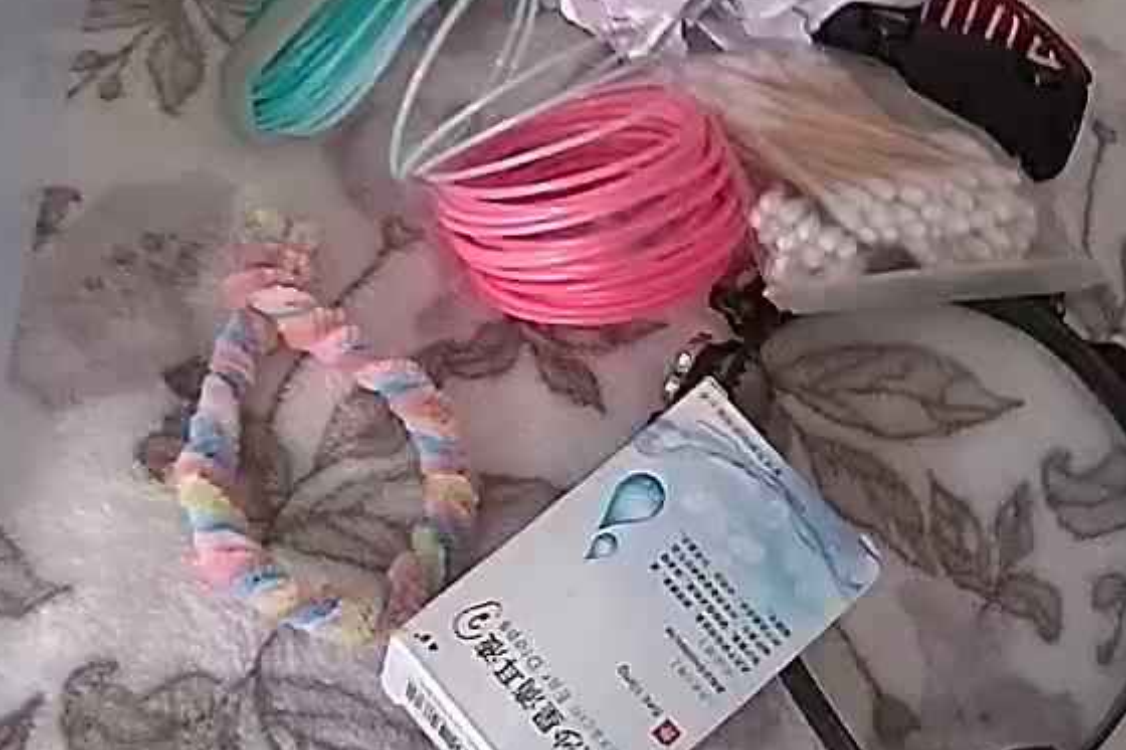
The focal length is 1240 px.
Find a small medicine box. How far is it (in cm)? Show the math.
Position in the image: (632, 622)
Endpoints: (537, 517), (718, 727)
Apparent span = sqrt((718 - 537)**2 + (727 - 517)**2) = 277 px
Physical span ~ 4.5 cm
Depth = focal length * physical span / apparent span = 1240 * 4.5 / 277 = 20.1 cm
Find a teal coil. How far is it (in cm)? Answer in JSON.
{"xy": [340, 29], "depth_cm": 25.5}
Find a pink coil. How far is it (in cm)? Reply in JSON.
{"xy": [596, 210], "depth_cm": 23.6}
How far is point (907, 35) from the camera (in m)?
0.29
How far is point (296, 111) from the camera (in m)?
0.26
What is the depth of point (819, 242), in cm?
23.7
